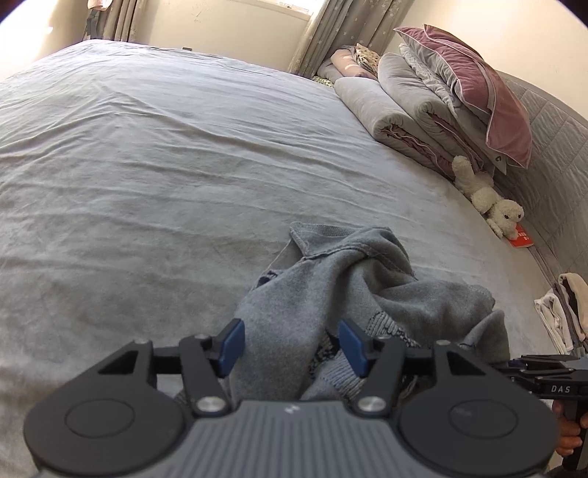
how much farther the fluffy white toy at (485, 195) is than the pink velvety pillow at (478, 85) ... 18 centimetres
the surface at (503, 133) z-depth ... 58 centimetres
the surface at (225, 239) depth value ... 27 centimetres
